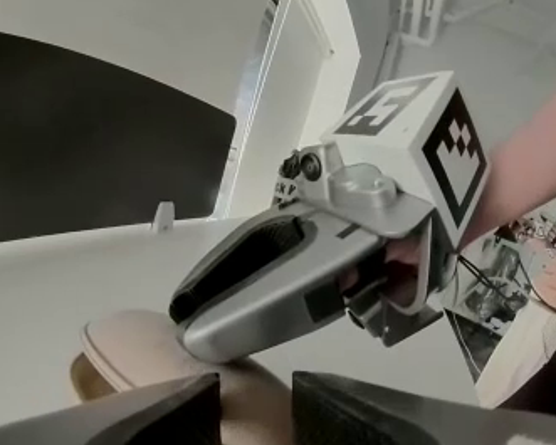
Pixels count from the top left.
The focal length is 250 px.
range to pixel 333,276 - 103 mm
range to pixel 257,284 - 108 mm
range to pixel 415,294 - 118 mm
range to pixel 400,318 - 151 mm
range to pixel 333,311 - 109 mm
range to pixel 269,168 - 1332 mm
